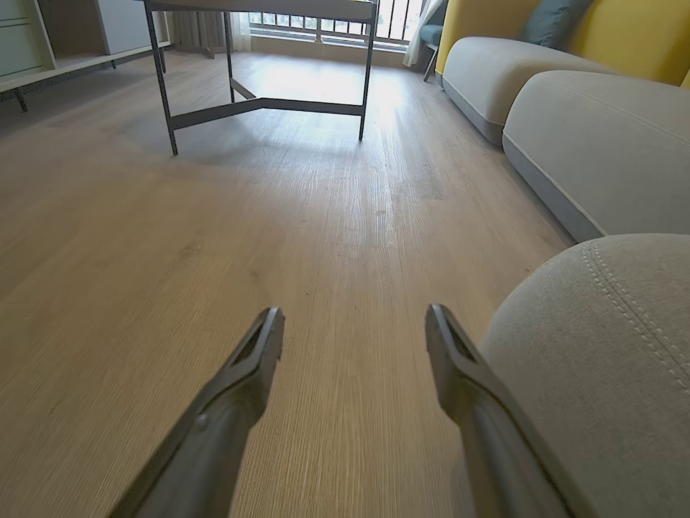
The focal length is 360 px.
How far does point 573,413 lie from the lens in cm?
20.8

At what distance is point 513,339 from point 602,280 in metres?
0.083

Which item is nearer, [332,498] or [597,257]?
[597,257]

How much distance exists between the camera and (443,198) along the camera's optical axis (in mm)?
1067

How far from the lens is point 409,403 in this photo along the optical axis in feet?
1.708

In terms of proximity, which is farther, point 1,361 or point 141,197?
point 141,197

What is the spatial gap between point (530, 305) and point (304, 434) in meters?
0.339

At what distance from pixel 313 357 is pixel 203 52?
300.9 cm

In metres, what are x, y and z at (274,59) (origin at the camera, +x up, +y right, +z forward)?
(1.546, -0.546, 2.744)

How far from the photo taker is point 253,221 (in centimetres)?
89.1

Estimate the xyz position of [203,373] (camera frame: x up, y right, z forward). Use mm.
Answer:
(-172, -212, 537)

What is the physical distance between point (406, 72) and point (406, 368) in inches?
111.97

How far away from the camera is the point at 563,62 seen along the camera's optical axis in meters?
1.309

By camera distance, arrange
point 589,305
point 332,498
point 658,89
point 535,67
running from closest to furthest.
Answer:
point 589,305
point 332,498
point 658,89
point 535,67

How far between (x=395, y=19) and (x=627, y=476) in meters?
3.591

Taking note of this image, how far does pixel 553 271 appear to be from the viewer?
28.4 cm

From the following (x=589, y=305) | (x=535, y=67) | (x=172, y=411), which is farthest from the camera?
(x=535, y=67)

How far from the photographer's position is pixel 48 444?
43.9 cm

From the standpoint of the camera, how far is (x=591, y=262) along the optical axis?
0.253m

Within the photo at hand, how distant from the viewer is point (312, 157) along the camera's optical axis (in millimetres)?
1246

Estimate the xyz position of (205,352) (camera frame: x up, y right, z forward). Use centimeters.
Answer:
(-14.9, -22.1, 56.8)

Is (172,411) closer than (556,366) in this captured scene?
No
